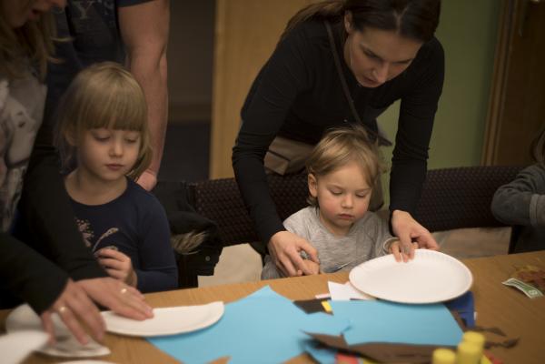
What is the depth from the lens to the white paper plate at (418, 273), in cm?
219.6
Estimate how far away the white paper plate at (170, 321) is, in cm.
201.3
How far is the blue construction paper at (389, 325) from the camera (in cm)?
205.3
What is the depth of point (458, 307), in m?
2.115
